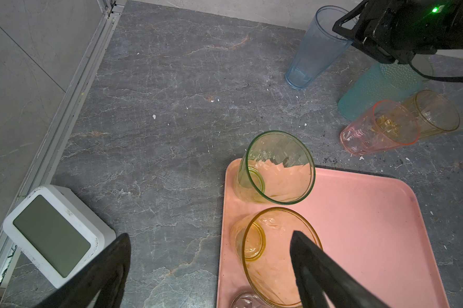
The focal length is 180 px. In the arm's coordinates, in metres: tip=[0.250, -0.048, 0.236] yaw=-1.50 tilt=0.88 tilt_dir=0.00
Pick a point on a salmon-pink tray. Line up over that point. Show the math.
Salmon-pink tray: at (361, 210)
Spot straight below the gripper: (199, 233)
Gap right in the picture ~ 0.309 m
Gap up in the picture ~ 0.033 m
Picture right, in the arm's axes = (cos(yaw), sin(yaw)) = (cos(-1.50), sin(-1.50)) = (0.071, -0.997)
Picture up, in the arm's axes = (-sin(yaw), cos(yaw)) = (0.997, 0.071)
Move = gap right * picture right + gap up * picture up = 0.309 * (0.071, -0.997) + 0.033 * (0.997, 0.071) = (0.055, -0.306) m
Target = tip + move = (0.250, -0.048) + (0.055, -0.306) = (0.305, -0.354) m
Distance to move = sqrt(0.055**2 + (-0.306)**2) = 0.311 m
Lined up to begin with (within 0.02 m)? 0.311 >= 0.02, so no
